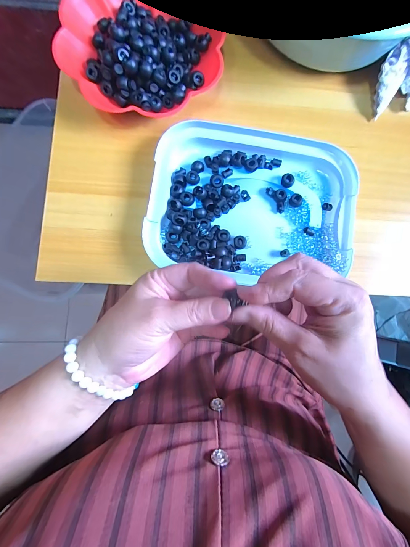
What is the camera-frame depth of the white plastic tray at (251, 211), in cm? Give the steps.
Edges: (148, 202), (356, 202)
True size parallel to the image plane ≈ 27.8 cm
Size in pixels = 356 − 148 = 208 px
Focal length ≈ 250 px
Depth = focal length × true size / size in pixels = 250 × 27.8 / 208 = 33.4 cm
